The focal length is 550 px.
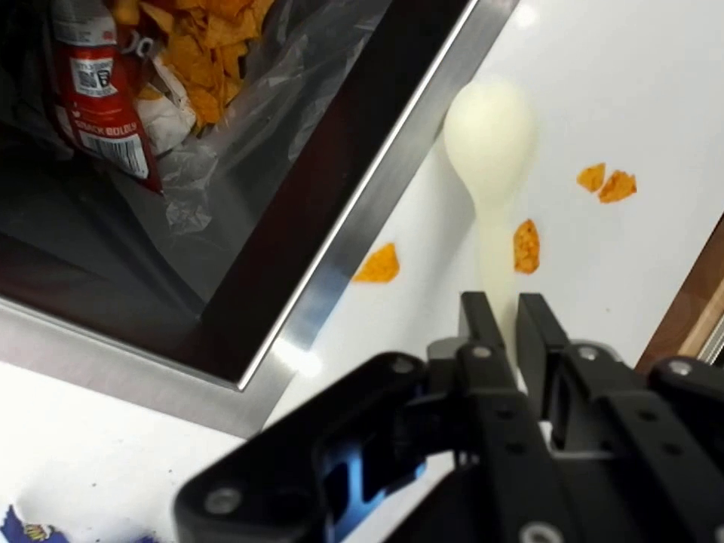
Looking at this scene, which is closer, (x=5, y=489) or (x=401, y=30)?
(x=5, y=489)

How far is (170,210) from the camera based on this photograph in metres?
0.45

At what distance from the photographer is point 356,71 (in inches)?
10.66

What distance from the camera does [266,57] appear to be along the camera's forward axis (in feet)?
1.54

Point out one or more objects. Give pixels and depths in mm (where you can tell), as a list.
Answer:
- bin (409, 143): 218 mm
- red snack bag (100, 98): 383 mm
- pale spoon (492, 173): 190 mm
- tabletop (689, 90): 285 mm
- clear liner (289, 75)

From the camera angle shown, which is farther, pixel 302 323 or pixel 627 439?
pixel 302 323

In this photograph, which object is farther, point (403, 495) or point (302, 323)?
point (403, 495)

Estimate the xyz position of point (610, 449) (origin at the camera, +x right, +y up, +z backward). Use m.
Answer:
(0.044, -0.031, -0.095)

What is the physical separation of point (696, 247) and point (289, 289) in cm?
25.5

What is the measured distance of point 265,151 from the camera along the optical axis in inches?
17.32

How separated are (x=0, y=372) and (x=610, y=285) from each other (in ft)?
0.90

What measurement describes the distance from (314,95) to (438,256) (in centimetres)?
23.2

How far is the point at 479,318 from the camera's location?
0.482 ft

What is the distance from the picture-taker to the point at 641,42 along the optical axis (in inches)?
10.27

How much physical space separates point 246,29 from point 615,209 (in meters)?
0.34

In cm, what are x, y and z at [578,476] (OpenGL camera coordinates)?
(3.6, -3.4, -8.9)

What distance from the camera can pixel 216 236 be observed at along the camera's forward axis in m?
0.44

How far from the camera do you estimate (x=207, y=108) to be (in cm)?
49.5
